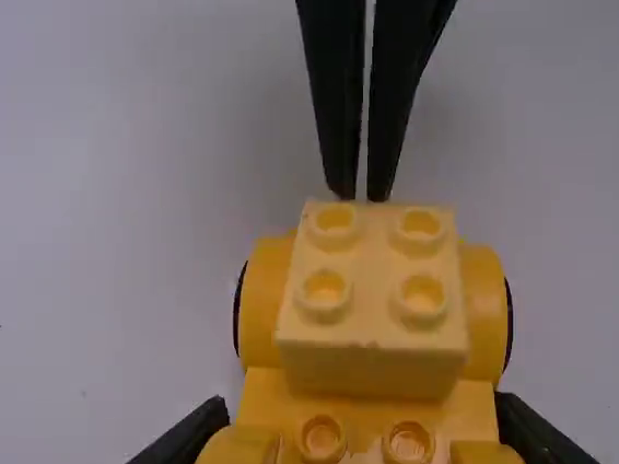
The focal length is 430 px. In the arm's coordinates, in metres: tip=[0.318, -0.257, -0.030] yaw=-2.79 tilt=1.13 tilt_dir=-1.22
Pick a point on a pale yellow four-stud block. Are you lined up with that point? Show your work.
Pale yellow four-stud block: at (371, 294)
Spot straight below the gripper: (361, 419)
Gap right in the picture ≈ 0.003 m
Gap up in the picture ≈ 0.010 m
Picture right, in the arm's axes = (cos(yaw), sin(yaw)) = (cos(-2.79), sin(-2.79)) = (-0.939, -0.344)
Picture up, in the arm's axes = (-sin(yaw), cos(yaw)) = (0.344, -0.939)
Move = gap right × picture right + gap up × picture up = 0.003 × (-0.939, -0.344) + 0.010 × (0.344, -0.939) = (0.001, -0.010) m
Target = tip + move = (0.318, -0.257) + (0.001, -0.010) = (0.319, -0.267) m
Length of the move = √(0.001² + (-0.010)²) = 0.010 m
Lined up (within 0.02 m)? 0.010 < 0.02, so yes
